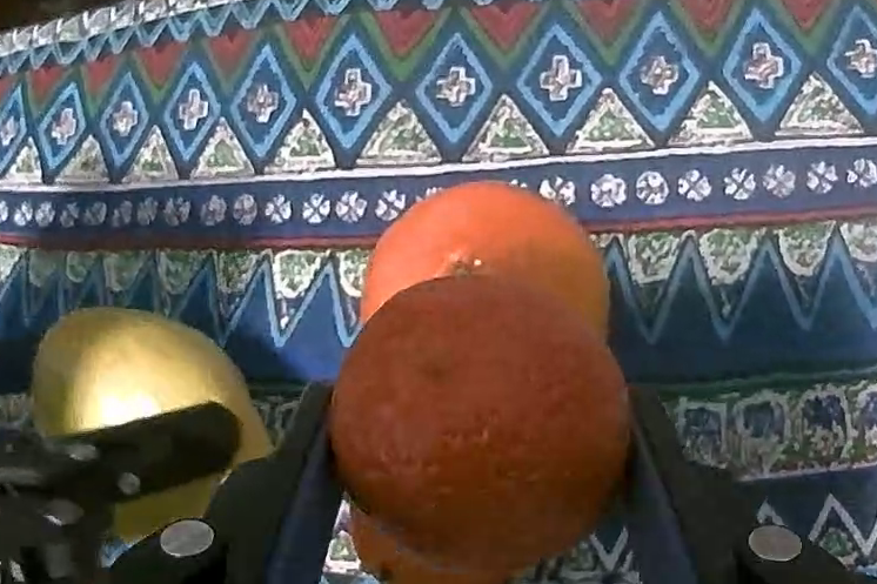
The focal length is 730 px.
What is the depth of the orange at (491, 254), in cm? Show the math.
Physical span ≈ 5.9 cm
Edges: (375, 246), (602, 262)
Apparent span = √((602 - 375)² + (262 - 246)²) = 228 px
Depth = focal length × physical span / apparent span = 730 × 5.9 / 228 = 18.9 cm
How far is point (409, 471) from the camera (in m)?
0.089
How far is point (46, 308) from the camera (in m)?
0.256
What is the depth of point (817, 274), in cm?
20.5
